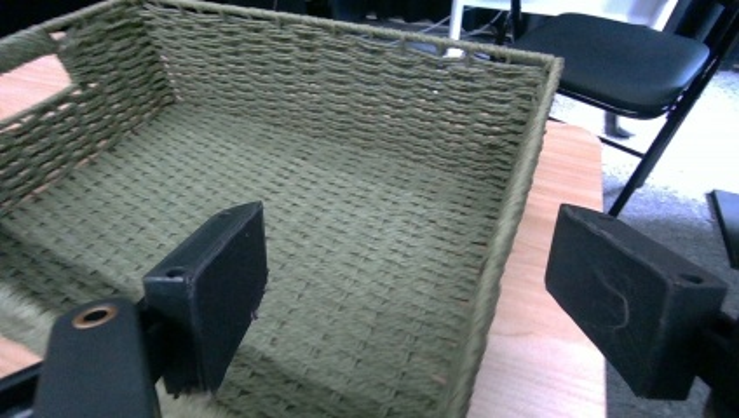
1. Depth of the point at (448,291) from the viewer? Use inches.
10.0in
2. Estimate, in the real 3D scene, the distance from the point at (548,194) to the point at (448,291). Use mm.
138mm
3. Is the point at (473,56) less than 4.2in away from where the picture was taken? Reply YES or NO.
NO
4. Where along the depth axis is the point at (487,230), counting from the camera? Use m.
0.291m
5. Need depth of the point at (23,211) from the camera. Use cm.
31.5cm
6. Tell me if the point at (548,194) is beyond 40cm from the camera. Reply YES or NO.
NO
